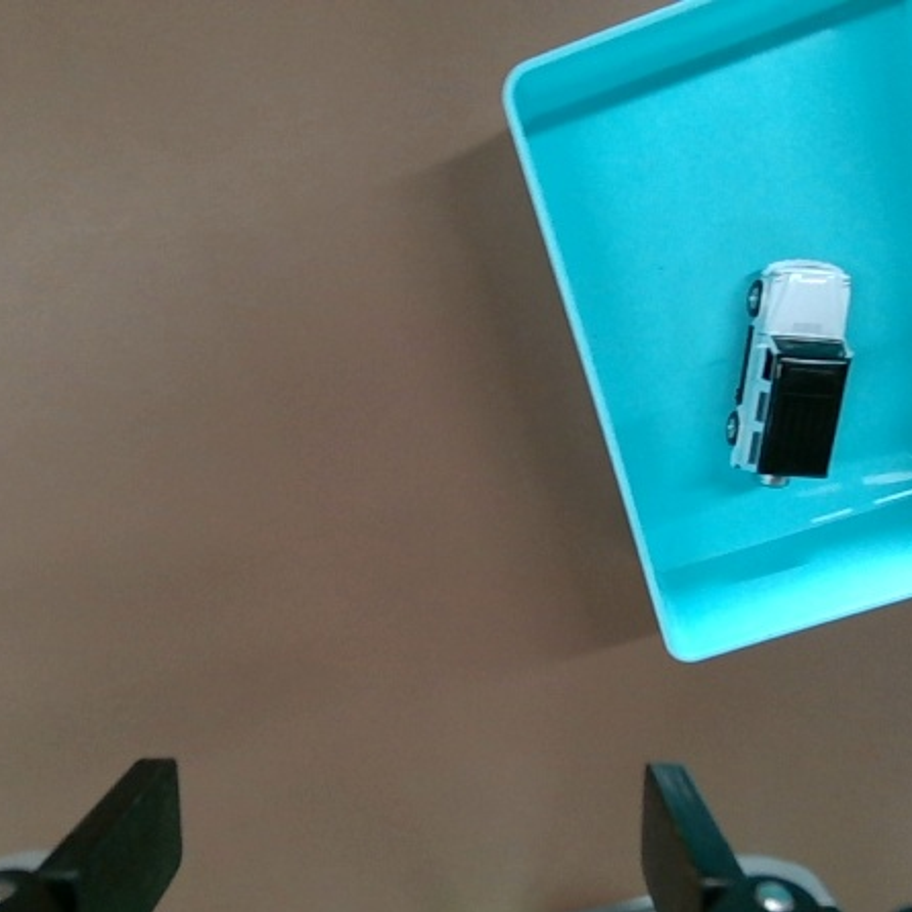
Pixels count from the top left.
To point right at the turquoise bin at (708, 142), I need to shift 151 millimetres right and 228 millimetres up.
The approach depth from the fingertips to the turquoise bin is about 317 millimetres.
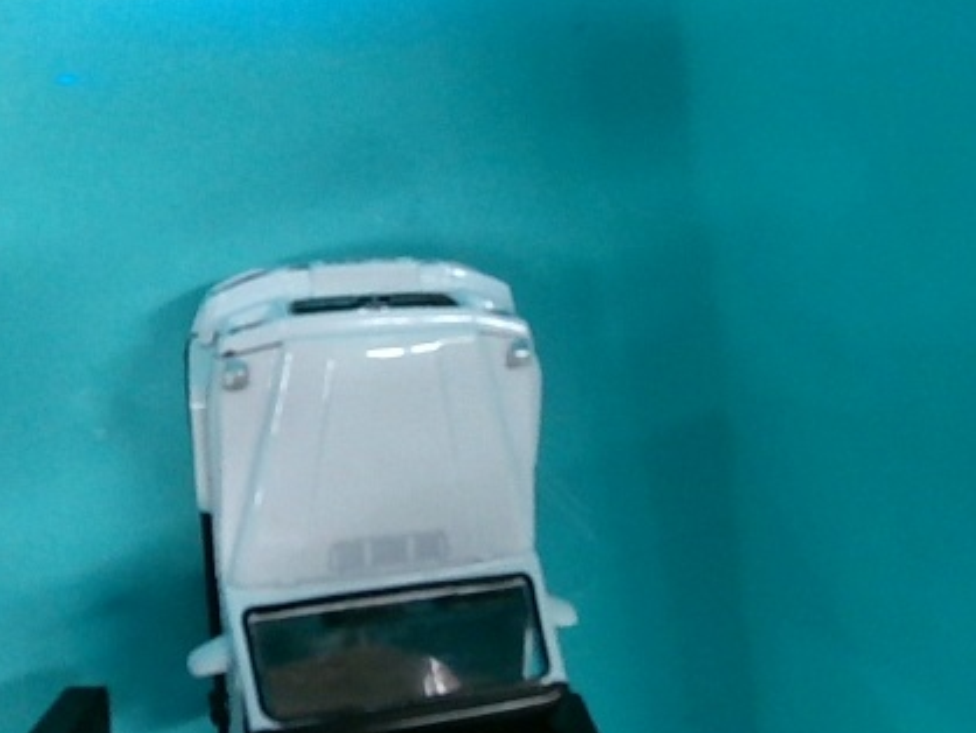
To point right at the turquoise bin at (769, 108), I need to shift 70 millimetres right and 107 millimetres up.
